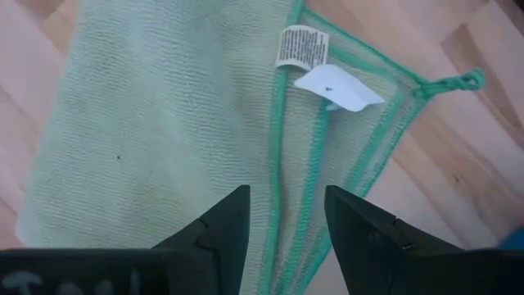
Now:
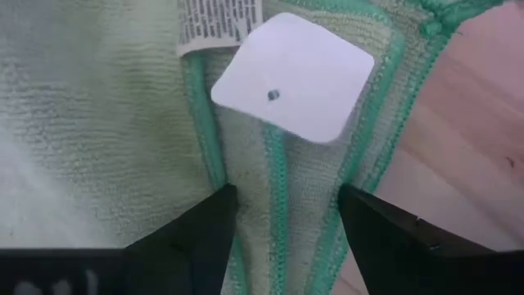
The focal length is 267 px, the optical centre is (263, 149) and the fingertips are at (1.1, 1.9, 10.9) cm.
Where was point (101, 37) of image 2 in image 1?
[227, 49]
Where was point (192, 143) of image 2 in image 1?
[264, 122]
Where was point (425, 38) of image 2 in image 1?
[414, 98]
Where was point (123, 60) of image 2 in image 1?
[238, 64]
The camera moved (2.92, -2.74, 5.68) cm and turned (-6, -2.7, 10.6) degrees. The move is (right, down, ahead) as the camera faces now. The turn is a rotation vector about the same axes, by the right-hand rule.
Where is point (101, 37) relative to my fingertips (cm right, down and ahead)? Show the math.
Same point in image 1: (227, 49)
Lens distortion: small
Corrected for the turn = (227, 49) rotated by (6, 2.7, -10.6) degrees = (217, 24)
Disparity in x = 217 - 101 = 116 px
Pixels from centre = 217 - 263 = -46 px
Depth = (focal length · move right - pixels from centre · move ahead) / disparity = (267 · 2.92 - (-46) · 5.68) / 116 = (779.64 - (-261.28)) / 116 = 1040.92 / 116 = 9.0 cm
Right of the camera = (x - centre x) · depth / focal length = (101 - 263) · 9.0 / 267 = -5.5 cm
Down from the camera = (y - centre y) · depth / focal length = (37 - 149) · 9.0 / 267 = -3.8 cm
Offset = (right, down, depth) - fingertips = (-5.5, -3.8, 9.0) - (1.1, 1.9, 10.9) = (-6.6, -5.7, -1.9) cm
Between the fingers? no
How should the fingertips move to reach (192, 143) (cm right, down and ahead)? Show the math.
Same point in image 1: (264, 122)
Lens distortion: small
Corrected for the turn = (264, 122) rotated by (6, 2.7, -10.6) degrees = (269, 93)
Disparity in x = 269 - 192 = 77 px
Pixels from centre = 269 - 263 = 6 px
Depth = (focal length · move right - pixels from centre · move ahead) / disparity = (267 · 2.92 - 6 · 5.68) / 77 = (779.64 - 34.08) / 77 = 745.56 / 77 = 9.7 cm
Right of the camera = (x - centre x) · depth / focal length = (192 - 263) · 9.7 / 267 = -2.6 cm
Down from the camera = (y - centre y) · depth / focal length = (143 - 149) · 9.7 / 267 = -0.2 cm
Offset = (right, down, depth) - fingertips = (-2.6, -0.2, 9.7) - (1.1, 1.9, 10.9) = (-3.7, -2.1, -1.2) cm
Between the fingers? no
